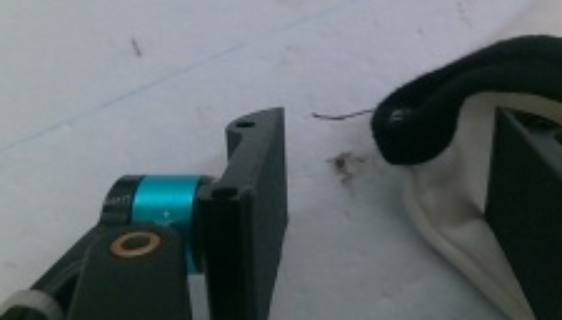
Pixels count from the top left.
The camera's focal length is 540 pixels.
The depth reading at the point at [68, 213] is 11 cm.
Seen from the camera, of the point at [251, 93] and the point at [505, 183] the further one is the point at [251, 93].
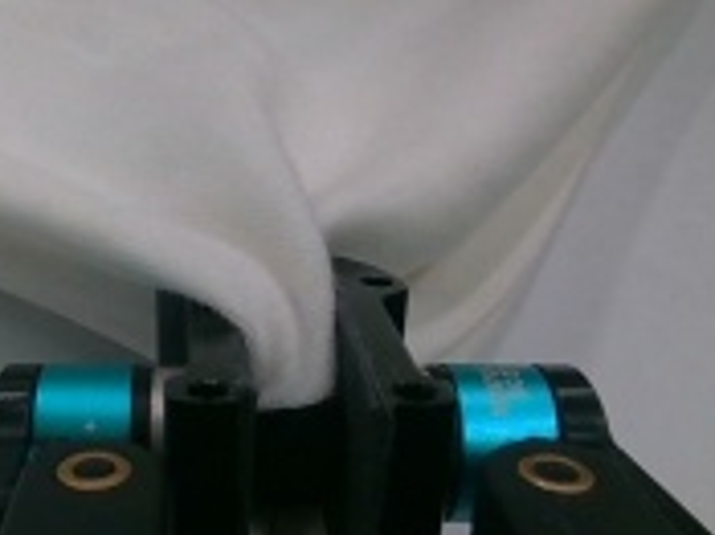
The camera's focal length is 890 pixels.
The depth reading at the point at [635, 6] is 20 cm.
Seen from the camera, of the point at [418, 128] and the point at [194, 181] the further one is the point at [418, 128].
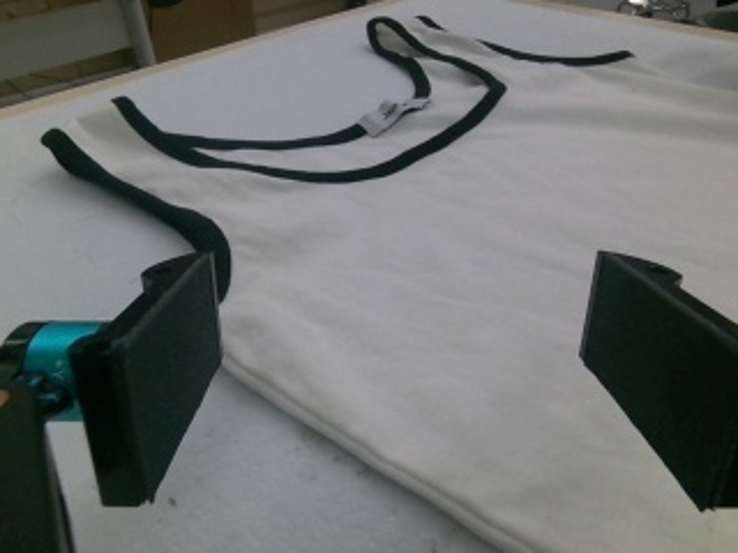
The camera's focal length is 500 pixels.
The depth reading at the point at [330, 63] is 38 cm.
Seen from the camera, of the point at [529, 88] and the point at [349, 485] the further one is the point at [529, 88].
